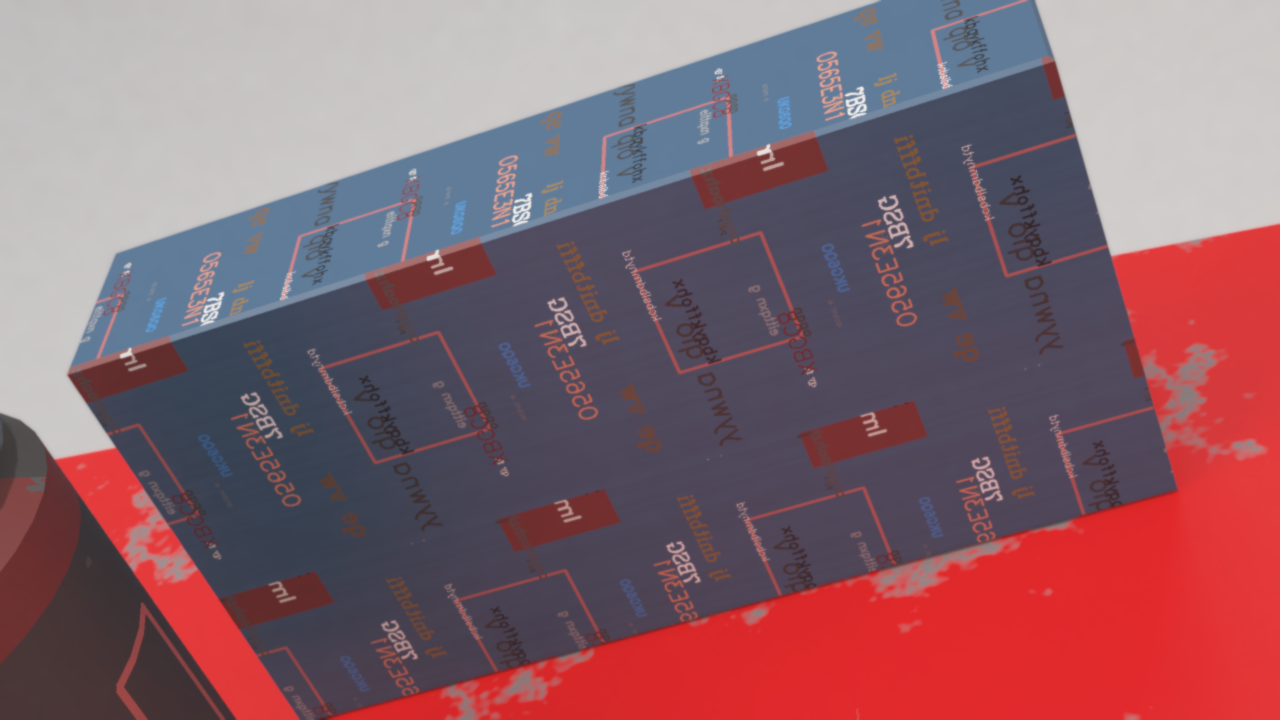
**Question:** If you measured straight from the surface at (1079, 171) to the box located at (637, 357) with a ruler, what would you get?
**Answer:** Approximately 7.9 centimetres

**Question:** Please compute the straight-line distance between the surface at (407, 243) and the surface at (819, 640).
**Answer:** Approximately 10.2 centimetres

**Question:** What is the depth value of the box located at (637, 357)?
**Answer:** Approximately 34.0 centimetres

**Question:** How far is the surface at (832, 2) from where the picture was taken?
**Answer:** Approximately 192.1 centimetres

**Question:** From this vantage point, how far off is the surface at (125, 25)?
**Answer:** Approximately 258.9 centimetres

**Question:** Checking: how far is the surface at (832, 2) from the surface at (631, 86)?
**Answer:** Approximately 161.1 centimetres

